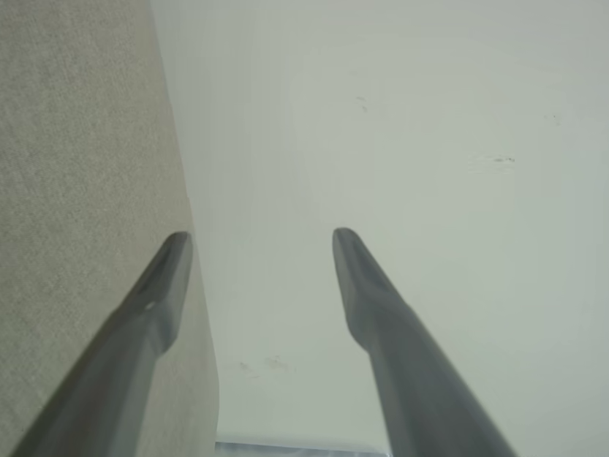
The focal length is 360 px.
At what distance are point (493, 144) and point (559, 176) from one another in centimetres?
14.5

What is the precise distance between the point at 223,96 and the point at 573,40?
52.0 centimetres

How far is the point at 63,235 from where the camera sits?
0.599 ft

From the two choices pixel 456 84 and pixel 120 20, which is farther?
pixel 456 84

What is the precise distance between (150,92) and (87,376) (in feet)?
0.919

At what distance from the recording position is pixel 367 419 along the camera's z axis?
1.145 meters

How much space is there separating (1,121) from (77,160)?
5.2 centimetres

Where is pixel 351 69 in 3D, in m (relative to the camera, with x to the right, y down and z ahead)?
(0.069, -0.238, 0.534)

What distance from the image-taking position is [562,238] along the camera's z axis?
727 mm

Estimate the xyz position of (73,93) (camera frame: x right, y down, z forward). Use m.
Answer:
(-0.128, -0.075, 0.186)

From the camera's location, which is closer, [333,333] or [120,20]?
[120,20]

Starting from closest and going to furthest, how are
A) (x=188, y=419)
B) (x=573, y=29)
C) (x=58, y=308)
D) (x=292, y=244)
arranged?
1. (x=58, y=308)
2. (x=188, y=419)
3. (x=573, y=29)
4. (x=292, y=244)

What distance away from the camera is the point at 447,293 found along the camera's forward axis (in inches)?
32.26

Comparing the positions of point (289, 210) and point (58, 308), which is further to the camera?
point (289, 210)

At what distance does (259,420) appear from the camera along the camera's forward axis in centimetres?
114.1

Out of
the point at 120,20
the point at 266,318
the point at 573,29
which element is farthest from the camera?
the point at 266,318

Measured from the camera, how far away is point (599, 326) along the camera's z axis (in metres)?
0.829

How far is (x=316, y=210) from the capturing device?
679 mm

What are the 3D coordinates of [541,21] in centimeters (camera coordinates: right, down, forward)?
(33.3, -29.1, 50.4)

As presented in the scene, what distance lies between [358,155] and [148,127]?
1.316 feet

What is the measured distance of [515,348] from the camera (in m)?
0.858

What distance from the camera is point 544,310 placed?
0.840 metres

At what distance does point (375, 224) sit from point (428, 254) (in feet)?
0.456
